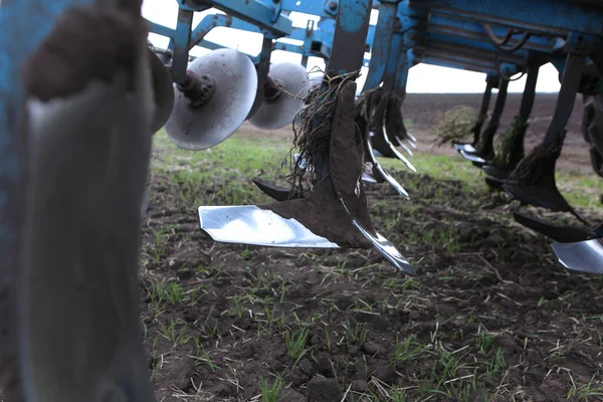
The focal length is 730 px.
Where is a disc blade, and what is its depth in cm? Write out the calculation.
Location: (219, 105)
Opposite edges: (183, 148), (246, 55)
Apparent span = sqrt((246 - 183)**2 + (148 - 55)**2) = 112 px
Actual span ~ 39.5 cm
Depth = focal length * actual span / apparent span = 730 * 39.5 / 112 = 257.5 cm
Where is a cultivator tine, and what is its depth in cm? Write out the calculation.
Location: (548, 152)
Opposite edges: (534, 204), (576, 55)
Apparent span = sqrt((576 - 534)**2 + (204 - 55)**2) = 155 px
Actual span ~ 51.9 cm
Depth = focal length * actual span / apparent span = 730 * 51.9 / 155 = 244.4 cm
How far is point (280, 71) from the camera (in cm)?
331.7
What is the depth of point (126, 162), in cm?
105.7
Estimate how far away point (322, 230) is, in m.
1.633
